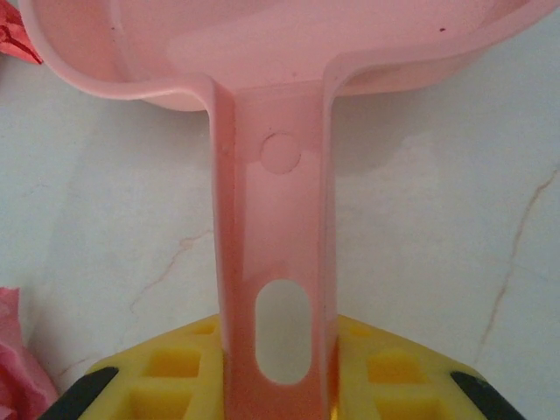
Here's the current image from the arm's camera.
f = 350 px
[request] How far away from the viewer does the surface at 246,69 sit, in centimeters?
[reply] 10.9 centimeters
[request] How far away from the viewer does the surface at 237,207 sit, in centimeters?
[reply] 7.9 centimeters
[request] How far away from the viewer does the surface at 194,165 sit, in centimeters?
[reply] 12.1 centimeters
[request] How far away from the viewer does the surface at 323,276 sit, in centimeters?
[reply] 7.1 centimeters
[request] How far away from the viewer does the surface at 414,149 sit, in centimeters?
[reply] 11.7 centimeters
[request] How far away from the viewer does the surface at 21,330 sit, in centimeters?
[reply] 11.8 centimeters
